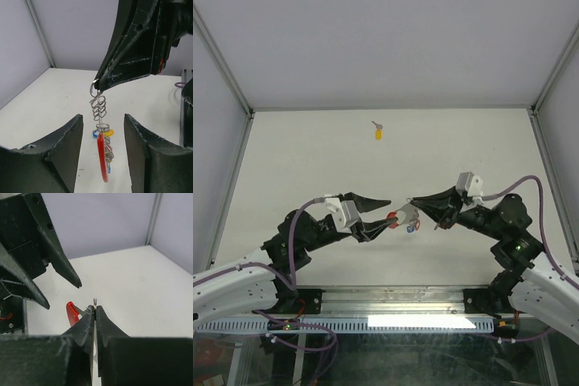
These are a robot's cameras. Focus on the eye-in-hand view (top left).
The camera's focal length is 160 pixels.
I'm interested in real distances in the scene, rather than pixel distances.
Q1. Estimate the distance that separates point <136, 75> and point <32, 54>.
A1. Approx. 0.779 m

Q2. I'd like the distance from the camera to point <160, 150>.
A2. Approx. 0.064 m

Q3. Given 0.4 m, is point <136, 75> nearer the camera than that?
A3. Yes

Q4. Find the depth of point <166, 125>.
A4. Approx. 0.474 m

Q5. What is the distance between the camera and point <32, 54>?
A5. Approx. 0.850 m

